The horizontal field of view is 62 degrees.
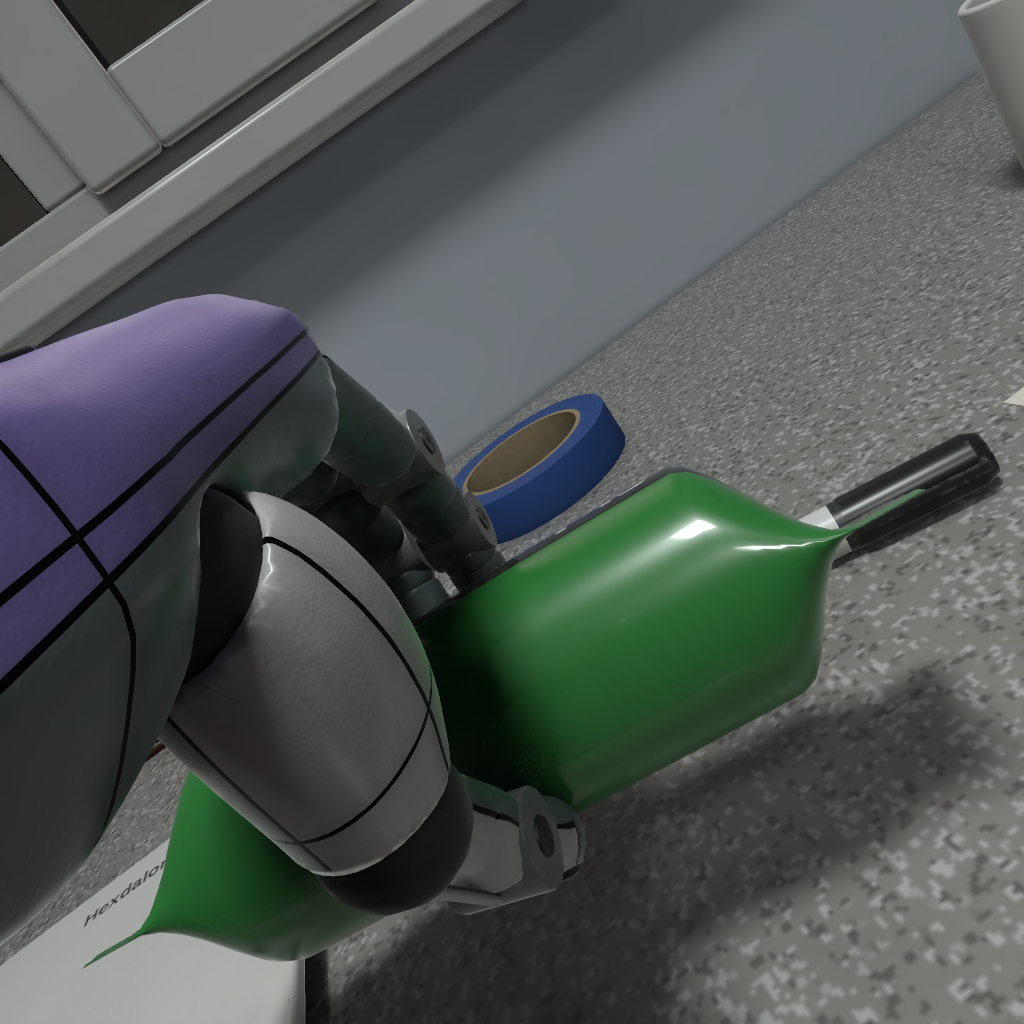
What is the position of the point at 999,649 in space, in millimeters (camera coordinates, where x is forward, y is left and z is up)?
(214, -122, -34)

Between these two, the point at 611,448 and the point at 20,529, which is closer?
the point at 20,529

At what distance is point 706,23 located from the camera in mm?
642

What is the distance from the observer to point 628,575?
0.156m

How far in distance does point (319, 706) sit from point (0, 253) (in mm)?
698

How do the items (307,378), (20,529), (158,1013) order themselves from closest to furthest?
(20,529), (307,378), (158,1013)

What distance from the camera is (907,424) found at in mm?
324

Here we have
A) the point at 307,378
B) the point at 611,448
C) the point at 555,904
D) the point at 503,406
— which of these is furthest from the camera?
the point at 503,406

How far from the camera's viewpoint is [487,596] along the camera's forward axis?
0.559 feet

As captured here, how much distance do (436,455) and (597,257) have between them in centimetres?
52.5

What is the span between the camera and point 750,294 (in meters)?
0.571

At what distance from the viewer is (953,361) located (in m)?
0.342

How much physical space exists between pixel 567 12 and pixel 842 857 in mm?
613

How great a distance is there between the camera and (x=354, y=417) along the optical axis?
151 mm

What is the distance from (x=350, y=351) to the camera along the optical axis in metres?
0.638

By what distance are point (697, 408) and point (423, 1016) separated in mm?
327

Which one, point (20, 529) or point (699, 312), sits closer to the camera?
point (20, 529)

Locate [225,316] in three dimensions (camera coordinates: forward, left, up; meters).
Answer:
(0.115, 0.039, 0.026)

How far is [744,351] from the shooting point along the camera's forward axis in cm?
49.0

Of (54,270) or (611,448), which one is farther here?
(54,270)

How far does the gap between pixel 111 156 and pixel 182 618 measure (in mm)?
669

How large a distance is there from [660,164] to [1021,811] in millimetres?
585

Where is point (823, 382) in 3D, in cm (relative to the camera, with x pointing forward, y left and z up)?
(39.6, -14.5, 6.0)
